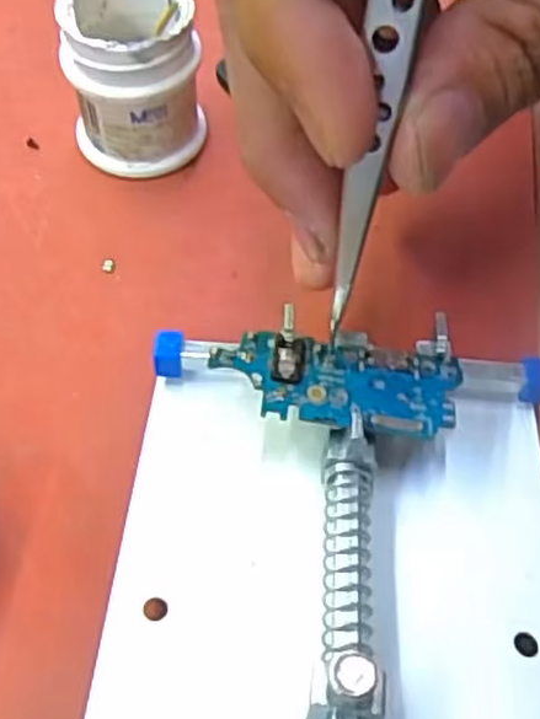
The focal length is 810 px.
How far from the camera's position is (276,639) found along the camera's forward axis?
141 mm

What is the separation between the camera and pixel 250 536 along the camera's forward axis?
0.154 m

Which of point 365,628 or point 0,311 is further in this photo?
point 0,311

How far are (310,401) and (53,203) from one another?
94mm

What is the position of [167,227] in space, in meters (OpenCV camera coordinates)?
(-0.026, -0.033, 0.204)

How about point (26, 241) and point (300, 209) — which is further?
point (26, 241)

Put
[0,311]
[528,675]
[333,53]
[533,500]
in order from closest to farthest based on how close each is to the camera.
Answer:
[333,53], [528,675], [533,500], [0,311]

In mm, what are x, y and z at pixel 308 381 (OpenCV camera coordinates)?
(7, 4, 158)

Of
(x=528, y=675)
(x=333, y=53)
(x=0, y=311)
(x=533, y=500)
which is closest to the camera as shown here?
(x=333, y=53)

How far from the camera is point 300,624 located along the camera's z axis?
0.142 meters

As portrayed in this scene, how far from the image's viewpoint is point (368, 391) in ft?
0.519

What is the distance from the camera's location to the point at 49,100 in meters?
0.226

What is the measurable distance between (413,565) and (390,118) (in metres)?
0.080

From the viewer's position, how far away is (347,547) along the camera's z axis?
15.3 centimetres

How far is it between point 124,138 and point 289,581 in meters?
0.117

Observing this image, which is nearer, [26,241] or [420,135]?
[420,135]

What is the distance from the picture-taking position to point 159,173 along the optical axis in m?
0.212

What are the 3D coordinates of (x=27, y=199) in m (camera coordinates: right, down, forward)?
(-0.063, -0.042, 0.208)

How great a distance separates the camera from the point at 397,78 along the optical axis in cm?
12.5

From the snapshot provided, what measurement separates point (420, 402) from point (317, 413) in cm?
2.0

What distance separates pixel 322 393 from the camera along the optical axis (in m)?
0.157

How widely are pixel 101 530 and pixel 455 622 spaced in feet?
0.227
